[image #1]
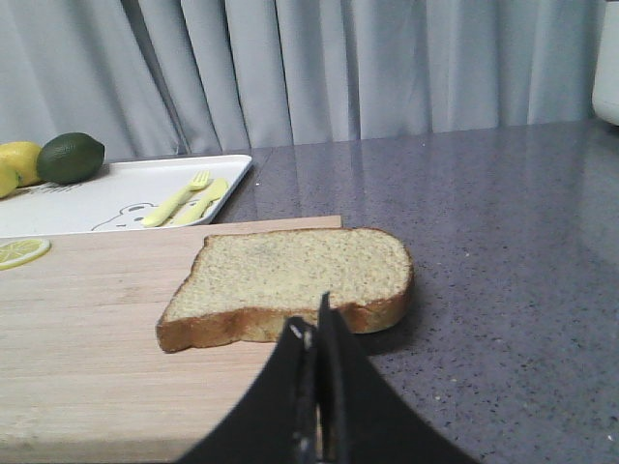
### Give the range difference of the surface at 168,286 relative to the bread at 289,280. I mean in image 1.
Approx. 49 millimeters

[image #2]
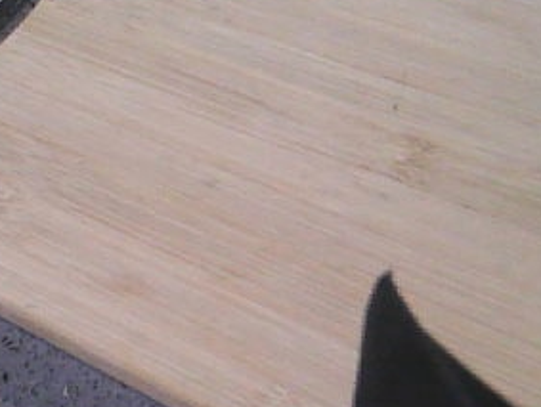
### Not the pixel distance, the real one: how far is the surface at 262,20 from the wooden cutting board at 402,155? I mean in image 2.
Approx. 89 millimeters

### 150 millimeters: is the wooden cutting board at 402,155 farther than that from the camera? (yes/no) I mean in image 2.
Yes

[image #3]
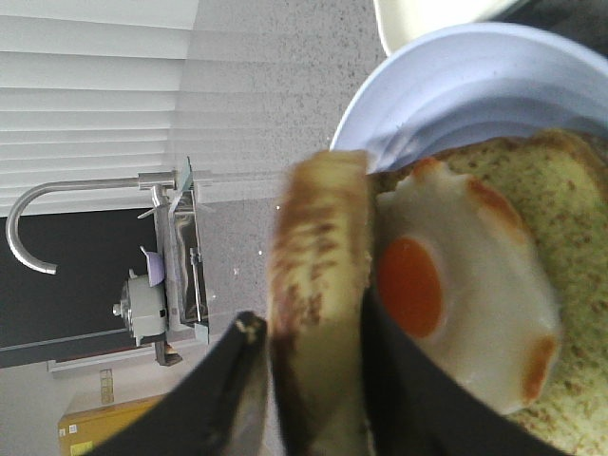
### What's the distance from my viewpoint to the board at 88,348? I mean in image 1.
Approx. 269 millimeters

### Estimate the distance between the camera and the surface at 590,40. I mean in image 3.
Approx. 145 millimeters

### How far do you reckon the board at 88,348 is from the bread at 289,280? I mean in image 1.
Approx. 119 millimeters

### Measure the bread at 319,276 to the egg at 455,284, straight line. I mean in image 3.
Approx. 67 millimeters

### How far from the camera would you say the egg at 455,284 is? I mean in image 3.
Approx. 154 millimeters

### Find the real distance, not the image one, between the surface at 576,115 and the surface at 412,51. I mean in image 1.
Approx. 261 millimeters

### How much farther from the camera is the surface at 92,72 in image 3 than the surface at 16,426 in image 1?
688 millimeters

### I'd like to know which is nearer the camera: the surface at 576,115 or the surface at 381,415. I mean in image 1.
The surface at 381,415

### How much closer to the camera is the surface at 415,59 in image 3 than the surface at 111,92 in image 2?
199 millimeters

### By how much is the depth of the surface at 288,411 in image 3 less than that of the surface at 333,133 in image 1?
671 millimeters

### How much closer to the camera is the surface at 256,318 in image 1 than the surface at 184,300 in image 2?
72 millimeters

